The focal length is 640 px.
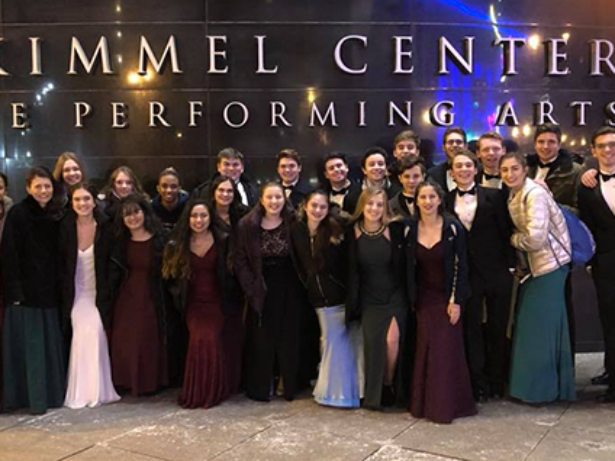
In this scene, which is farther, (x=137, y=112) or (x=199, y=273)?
(x=137, y=112)

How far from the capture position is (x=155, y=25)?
23.2 ft

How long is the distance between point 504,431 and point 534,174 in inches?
96.9

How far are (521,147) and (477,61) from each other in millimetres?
1095

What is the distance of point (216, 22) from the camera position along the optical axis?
707 cm

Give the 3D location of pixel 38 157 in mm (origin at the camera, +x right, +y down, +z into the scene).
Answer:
(-3007, -819, 7154)

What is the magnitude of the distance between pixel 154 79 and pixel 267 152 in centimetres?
150

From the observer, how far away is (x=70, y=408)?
5.31 meters

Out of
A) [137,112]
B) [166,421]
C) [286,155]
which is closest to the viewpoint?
[166,421]

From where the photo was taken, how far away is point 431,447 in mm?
4387

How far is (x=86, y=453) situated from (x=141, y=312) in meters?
1.40

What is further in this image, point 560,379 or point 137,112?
point 137,112

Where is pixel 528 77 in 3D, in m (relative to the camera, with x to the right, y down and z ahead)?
(2.52, -1.74, 7.27)

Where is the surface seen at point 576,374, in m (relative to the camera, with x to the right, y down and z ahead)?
(2.64, 1.41, 6.25)

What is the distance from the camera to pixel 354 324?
17.4 ft

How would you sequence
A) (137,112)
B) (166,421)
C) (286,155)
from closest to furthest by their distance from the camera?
1. (166,421)
2. (286,155)
3. (137,112)

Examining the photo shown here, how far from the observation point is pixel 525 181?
5.09 meters

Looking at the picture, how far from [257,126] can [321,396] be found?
325cm

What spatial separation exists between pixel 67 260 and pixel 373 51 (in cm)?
400

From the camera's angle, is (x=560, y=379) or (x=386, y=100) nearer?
(x=560, y=379)

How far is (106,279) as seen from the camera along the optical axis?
538 cm

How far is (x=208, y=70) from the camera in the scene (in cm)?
712

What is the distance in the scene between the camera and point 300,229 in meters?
5.26
